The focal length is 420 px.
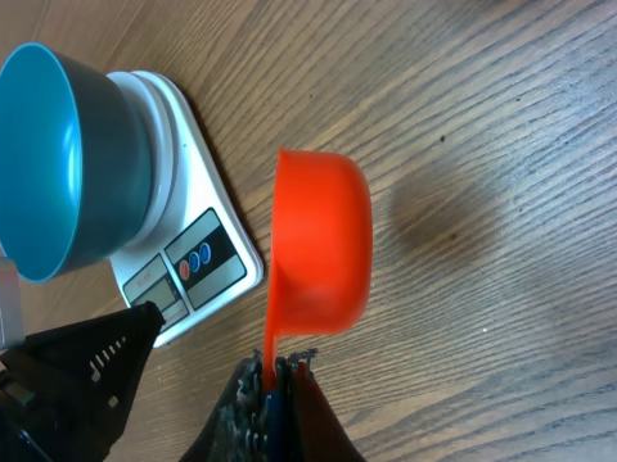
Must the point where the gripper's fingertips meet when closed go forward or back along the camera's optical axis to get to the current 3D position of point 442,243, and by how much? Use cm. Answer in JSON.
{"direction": "forward", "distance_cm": 12.9}

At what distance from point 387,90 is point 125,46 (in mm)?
280

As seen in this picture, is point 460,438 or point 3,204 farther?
point 3,204

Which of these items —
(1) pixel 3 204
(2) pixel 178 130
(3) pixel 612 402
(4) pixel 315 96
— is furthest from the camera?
(1) pixel 3 204

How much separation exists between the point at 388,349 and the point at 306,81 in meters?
0.173

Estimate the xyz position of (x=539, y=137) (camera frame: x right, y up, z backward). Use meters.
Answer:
(0.105, 0.043, -0.196)

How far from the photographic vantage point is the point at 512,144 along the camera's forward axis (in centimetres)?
20.3

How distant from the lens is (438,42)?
22.0cm

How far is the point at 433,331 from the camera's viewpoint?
22.8cm

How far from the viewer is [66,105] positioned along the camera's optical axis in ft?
1.098

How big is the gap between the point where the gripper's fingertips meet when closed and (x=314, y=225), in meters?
0.042

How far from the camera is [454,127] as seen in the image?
218 millimetres

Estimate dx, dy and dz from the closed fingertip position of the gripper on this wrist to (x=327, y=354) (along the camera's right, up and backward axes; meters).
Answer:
(0.017, -0.045, -0.173)

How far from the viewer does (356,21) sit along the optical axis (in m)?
0.246

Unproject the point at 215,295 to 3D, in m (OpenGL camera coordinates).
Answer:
(-0.069, -0.048, -0.303)

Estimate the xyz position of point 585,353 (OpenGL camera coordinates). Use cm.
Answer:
(12.2, -5.4, -19.0)

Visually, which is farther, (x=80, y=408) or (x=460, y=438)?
(x=460, y=438)

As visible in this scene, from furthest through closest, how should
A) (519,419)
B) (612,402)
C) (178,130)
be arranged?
(178,130) → (519,419) → (612,402)

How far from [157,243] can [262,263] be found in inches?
3.75

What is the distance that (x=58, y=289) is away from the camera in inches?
19.14

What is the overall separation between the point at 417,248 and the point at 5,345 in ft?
0.684

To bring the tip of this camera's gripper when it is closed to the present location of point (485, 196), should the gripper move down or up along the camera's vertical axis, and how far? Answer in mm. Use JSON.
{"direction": "up", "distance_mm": 51}

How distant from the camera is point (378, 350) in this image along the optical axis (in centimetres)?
24.8

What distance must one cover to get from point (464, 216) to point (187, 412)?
28.1 cm

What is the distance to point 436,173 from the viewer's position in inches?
8.81

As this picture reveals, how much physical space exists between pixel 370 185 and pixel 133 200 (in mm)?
160
